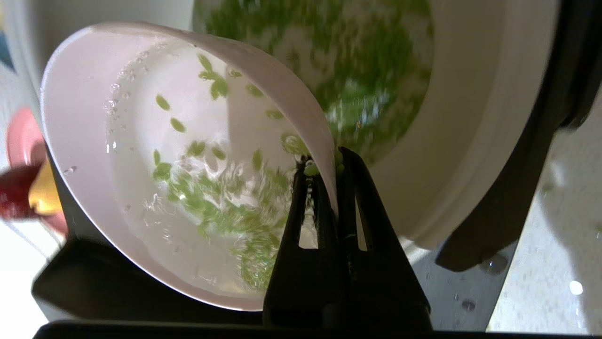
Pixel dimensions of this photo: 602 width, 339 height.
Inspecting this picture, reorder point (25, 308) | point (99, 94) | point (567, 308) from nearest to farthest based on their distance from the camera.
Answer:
point (99, 94) → point (567, 308) → point (25, 308)

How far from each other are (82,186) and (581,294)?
15.71 inches

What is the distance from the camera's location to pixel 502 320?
0.994 feet

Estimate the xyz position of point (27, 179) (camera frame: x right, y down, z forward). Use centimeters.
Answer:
(-33.6, 1.1, 36.5)

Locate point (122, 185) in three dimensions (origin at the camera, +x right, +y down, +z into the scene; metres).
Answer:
(-0.100, 0.008, 0.167)

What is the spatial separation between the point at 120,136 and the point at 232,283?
9.9 centimetres

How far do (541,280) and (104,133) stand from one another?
1.218 feet

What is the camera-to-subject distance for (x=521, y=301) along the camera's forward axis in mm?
291

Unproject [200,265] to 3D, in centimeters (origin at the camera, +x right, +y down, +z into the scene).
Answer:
(-5.6, 5.2, 16.5)

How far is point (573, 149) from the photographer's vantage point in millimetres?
240

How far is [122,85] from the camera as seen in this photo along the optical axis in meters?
0.147

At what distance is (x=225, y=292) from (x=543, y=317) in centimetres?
31.3

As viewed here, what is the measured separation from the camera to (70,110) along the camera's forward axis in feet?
0.455

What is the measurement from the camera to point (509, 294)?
293 millimetres

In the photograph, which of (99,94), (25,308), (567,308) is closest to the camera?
(99,94)

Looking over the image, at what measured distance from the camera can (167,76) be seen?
0.147 metres

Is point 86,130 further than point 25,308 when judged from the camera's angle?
No

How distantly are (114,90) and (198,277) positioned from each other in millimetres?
105

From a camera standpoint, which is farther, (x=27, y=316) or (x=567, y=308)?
(x=27, y=316)

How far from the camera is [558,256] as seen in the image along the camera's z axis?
26.9 cm

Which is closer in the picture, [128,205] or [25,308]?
[128,205]

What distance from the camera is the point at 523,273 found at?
283mm

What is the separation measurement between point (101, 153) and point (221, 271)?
0.090 m
